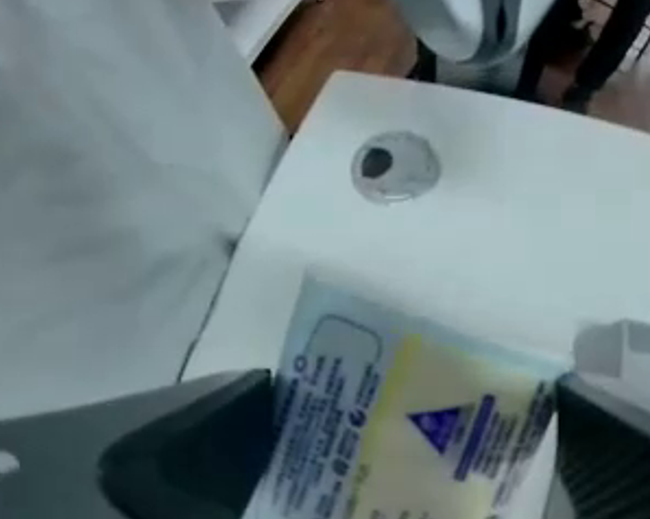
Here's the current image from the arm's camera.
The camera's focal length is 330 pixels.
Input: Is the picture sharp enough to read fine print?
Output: No, the image is soft and blurry, so the small text can't be read clearly.
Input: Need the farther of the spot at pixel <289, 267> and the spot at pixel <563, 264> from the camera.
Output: the spot at pixel <289, 267>
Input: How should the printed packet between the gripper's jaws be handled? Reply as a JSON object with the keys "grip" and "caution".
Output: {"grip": "light and even from both sides", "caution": "avoid crushing or tearing the packet"}
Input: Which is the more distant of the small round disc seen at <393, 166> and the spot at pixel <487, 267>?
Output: the small round disc seen at <393, 166>
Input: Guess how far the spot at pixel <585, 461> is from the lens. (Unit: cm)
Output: approx. 5.5 centimetres
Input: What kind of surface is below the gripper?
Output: A smooth white tabletop
